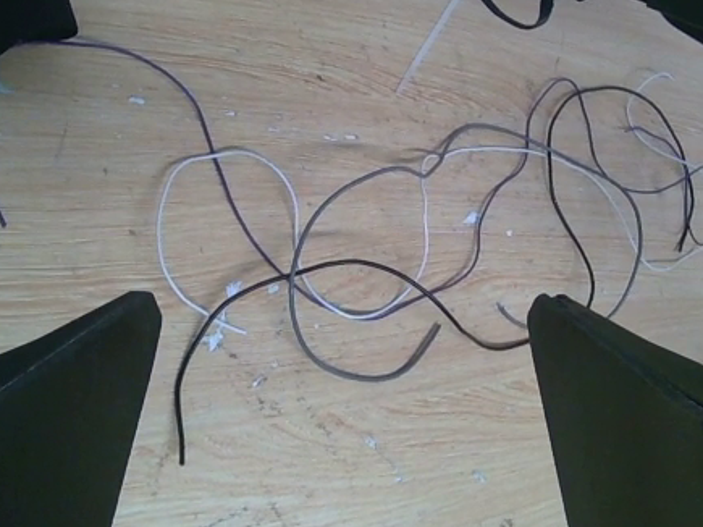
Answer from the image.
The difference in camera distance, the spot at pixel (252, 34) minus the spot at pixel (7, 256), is 82 mm.
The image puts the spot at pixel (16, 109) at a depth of 297 mm.
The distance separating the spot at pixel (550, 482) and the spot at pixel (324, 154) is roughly 274 mm.
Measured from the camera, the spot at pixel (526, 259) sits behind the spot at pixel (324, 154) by 77 mm.
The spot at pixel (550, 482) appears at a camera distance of 446 mm.
